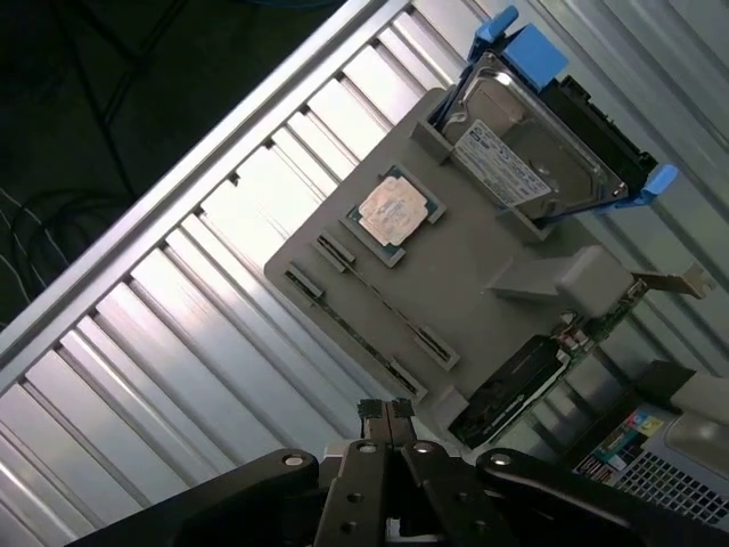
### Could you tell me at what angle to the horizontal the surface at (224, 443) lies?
roughly 0 degrees

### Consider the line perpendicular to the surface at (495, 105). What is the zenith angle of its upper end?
roughly 88 degrees

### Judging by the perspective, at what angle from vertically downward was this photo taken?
roughly 2 degrees

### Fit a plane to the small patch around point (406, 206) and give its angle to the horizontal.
roughly 2 degrees

